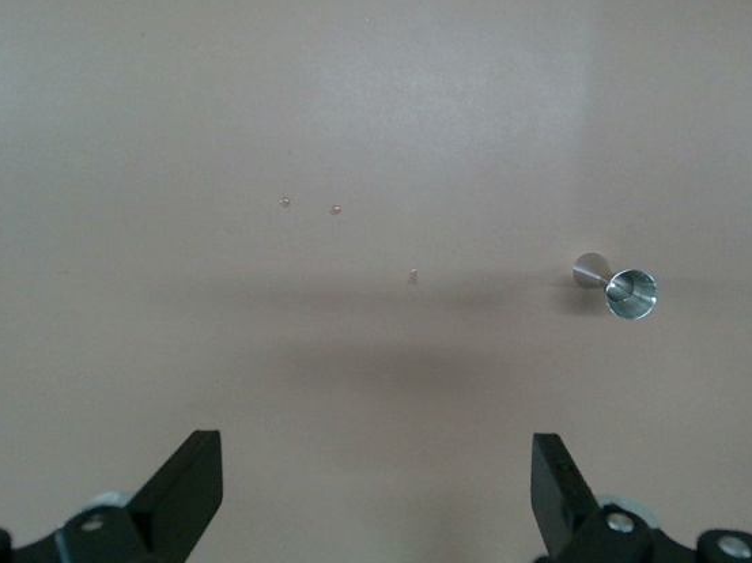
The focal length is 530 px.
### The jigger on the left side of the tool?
no

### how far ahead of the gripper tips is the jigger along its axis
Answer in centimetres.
35.6

